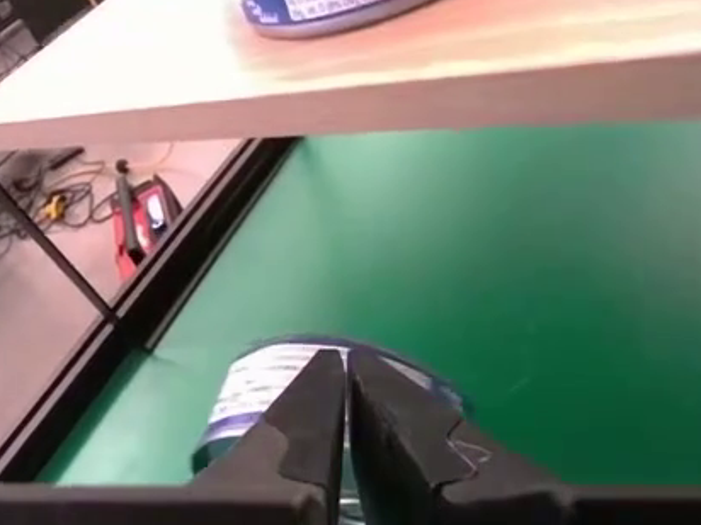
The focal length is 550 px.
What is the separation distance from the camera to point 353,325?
10.41 inches

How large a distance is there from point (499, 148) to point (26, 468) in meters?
0.302

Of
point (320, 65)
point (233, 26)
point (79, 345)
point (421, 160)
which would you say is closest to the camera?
point (320, 65)

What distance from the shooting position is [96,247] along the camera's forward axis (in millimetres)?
1990

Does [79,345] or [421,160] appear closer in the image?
[79,345]

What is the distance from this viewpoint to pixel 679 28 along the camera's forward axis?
8.9 cm

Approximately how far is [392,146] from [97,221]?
204.4 centimetres

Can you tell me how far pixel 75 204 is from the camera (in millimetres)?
2263

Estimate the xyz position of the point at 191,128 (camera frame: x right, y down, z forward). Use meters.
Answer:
(-0.042, -0.035, 0.140)

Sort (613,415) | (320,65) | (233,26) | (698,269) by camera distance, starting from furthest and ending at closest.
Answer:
(698,269) → (613,415) → (233,26) → (320,65)

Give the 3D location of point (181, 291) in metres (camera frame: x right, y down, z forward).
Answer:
(-0.101, 0.017, 0.319)

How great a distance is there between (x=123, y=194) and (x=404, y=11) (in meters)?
1.263

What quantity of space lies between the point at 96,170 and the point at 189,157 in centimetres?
54.7

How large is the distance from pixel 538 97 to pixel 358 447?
2.62 inches

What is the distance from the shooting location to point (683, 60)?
0.086m

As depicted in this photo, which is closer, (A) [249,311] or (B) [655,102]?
(B) [655,102]

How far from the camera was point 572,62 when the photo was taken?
3.66 inches

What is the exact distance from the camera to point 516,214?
28.3 centimetres

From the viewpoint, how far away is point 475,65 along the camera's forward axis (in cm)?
10.1

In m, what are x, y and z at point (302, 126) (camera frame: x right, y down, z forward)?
(-0.011, -0.031, 0.125)

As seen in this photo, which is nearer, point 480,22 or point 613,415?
point 480,22

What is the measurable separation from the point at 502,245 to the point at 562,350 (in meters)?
0.066

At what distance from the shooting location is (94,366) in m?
0.279
